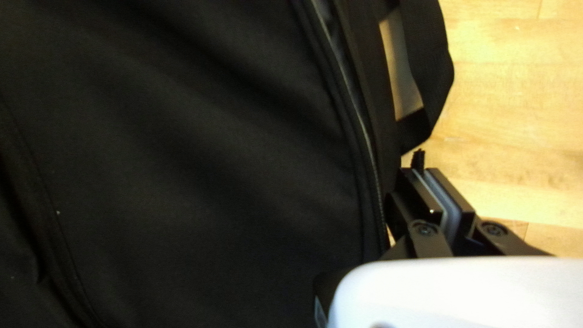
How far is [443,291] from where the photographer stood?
7.3 centimetres

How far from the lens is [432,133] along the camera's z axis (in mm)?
239

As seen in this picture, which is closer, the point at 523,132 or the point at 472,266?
the point at 472,266

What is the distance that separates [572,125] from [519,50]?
0.062 m

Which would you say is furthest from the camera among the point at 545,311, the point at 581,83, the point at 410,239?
the point at 581,83

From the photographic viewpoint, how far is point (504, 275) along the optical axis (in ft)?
0.249

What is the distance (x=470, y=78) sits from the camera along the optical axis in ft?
0.734

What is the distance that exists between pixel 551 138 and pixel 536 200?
0.046 meters

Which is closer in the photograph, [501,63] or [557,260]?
[557,260]

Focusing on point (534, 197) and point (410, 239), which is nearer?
point (410, 239)

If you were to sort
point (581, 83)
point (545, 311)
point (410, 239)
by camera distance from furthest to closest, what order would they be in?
point (581, 83) > point (410, 239) > point (545, 311)

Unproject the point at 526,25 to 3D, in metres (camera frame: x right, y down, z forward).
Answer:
(0.155, -0.094, 0.208)

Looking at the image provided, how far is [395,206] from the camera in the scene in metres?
0.138

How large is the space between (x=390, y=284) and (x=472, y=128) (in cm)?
19.9

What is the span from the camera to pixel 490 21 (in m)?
0.212

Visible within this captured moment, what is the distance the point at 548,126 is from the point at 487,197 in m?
0.062

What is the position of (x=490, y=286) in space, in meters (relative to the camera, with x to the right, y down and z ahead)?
(0.046, 0.027, 0.073)

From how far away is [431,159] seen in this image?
244mm

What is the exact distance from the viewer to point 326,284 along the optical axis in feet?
0.331

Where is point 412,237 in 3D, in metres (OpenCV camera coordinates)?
(0.043, 0.023, 0.111)

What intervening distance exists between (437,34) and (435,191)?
0.456 feet

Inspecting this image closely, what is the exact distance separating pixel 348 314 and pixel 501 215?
22.5 cm

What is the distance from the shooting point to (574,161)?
0.721 ft
